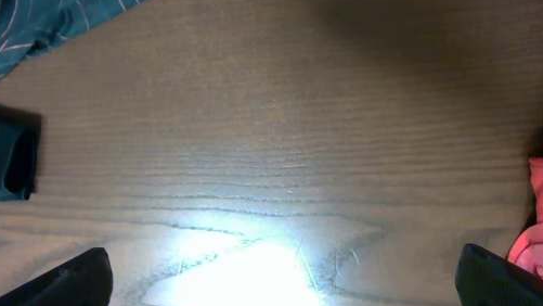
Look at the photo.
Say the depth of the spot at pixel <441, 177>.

About 23.0 centimeters.

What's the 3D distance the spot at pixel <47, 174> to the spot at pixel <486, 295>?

About 27.8 centimeters.

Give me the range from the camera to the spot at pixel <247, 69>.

About 23.8 centimeters.

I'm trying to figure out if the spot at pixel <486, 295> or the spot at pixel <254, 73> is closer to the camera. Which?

The spot at pixel <486, 295>.

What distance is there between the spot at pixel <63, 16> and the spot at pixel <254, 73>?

About 14.2 centimeters.

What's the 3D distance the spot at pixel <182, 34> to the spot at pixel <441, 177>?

About 19.9 centimeters.

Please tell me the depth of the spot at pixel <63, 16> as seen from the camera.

About 24.8 centimeters.

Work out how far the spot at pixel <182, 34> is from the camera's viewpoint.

About 24.0 centimeters.

